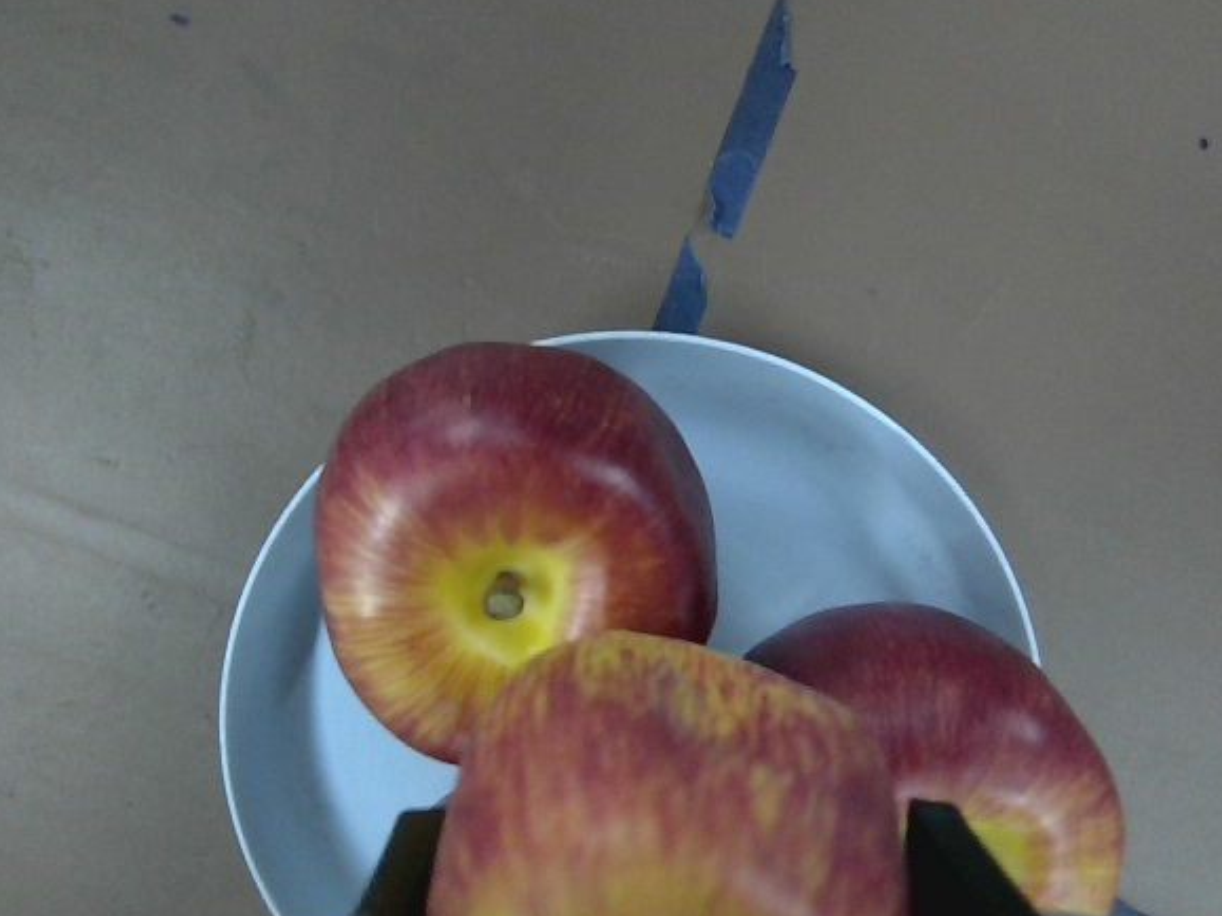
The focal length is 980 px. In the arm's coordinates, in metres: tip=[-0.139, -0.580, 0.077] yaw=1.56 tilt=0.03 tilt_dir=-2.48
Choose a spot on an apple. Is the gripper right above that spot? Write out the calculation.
Apple: at (516, 503)
Going straight down, the gripper lands at: (659, 712)
Error right in the picture: about -0.024 m
Error up in the picture: about 0.057 m
Picture right, in the arm's axes = (cos(yaw), sin(yaw)) = (cos(1.56), sin(1.56)) = (0.011, 1.000)
Picture up, in the arm's axes = (-sin(yaw), cos(yaw)) = (-1.000, 0.011)
Move = error right * picture right + error up * picture up = -0.024 * (0.011, 1.000) + 0.057 * (-1.000, 0.011) = (-0.057, -0.023) m
Target = tip + move = (-0.139, -0.580) + (-0.057, -0.023) = (-0.196, -0.603) m
Length of the move = sqrt((-0.057)^2 + (-0.023)^2) = 0.061 m
Lined up (within 0.02 m)? 0.061 >= 0.02, so no
